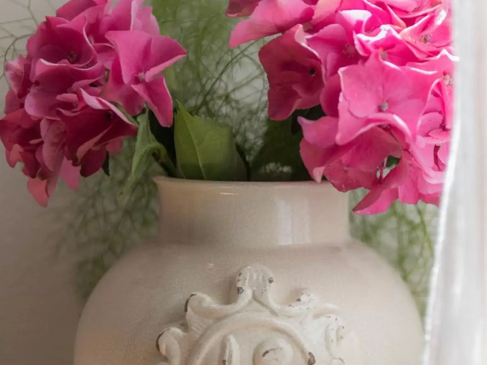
1. Estimate the distance that separates the bouquet of flowers at (307, 83) and the pink flower cluster at (357, 61).
(1) 1.8 cm
(2) 3.8 cm
(3) 1.3 cm
(4) 2.6 cm
(2) 3.8 cm
2. what length is the vase neck at (251, 213)
(1) 10.8 cm
(2) 28.8 cm
(3) 6.6 cm
(4) 17.7 cm
(1) 10.8 cm
3. How far does the camera sit from the bouquet of flowers at (307, 83)?
(1) 71.1 cm
(2) 100.7 cm
(1) 71.1 cm
